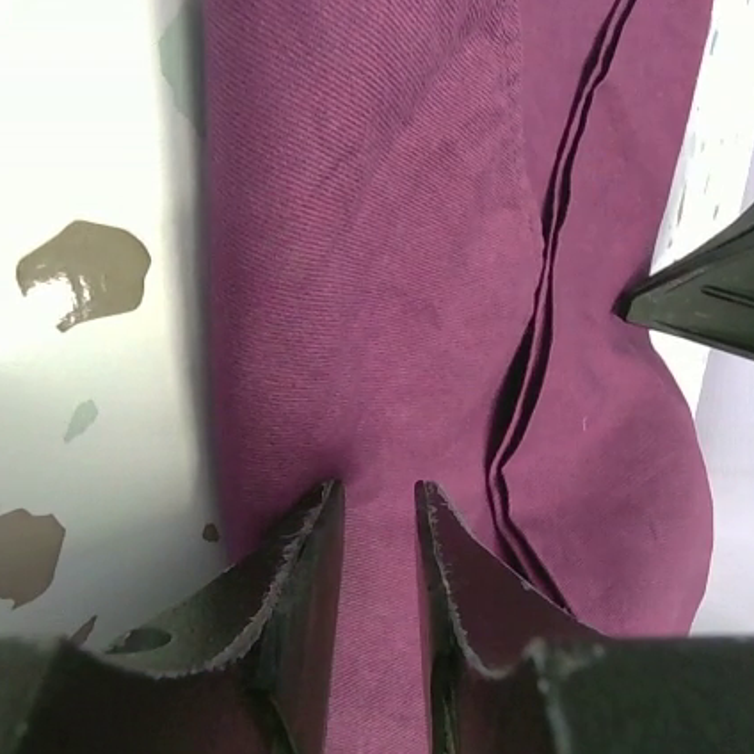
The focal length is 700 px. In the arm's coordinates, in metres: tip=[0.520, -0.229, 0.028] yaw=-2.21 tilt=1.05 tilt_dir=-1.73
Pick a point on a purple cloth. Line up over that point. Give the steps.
Purple cloth: pixel (393, 80)
Going straight down, the gripper lands at: (354, 476)
Offset right in the picture ≈ 0.001 m
Offset up in the picture ≈ 0.081 m
Picture right, in the arm's axes = (cos(yaw), sin(yaw)) = (cos(-2.21), sin(-2.21)) = (-0.597, -0.803)
Picture up, in the arm's axes = (-sin(yaw), cos(yaw)) = (0.803, -0.597)
Move = offset right × picture right + offset up × picture up = 0.001 × (-0.597, -0.803) + 0.081 × (0.803, -0.597) = (0.064, -0.049) m
Goal = tip + move = (0.520, -0.229) + (0.064, -0.049) = (0.584, -0.278) m
Distance to move = √(0.064² + (-0.049)²) = 0.081 m
Already lined up (within 0.02 m)? 0.081 ≥ 0.02, so no
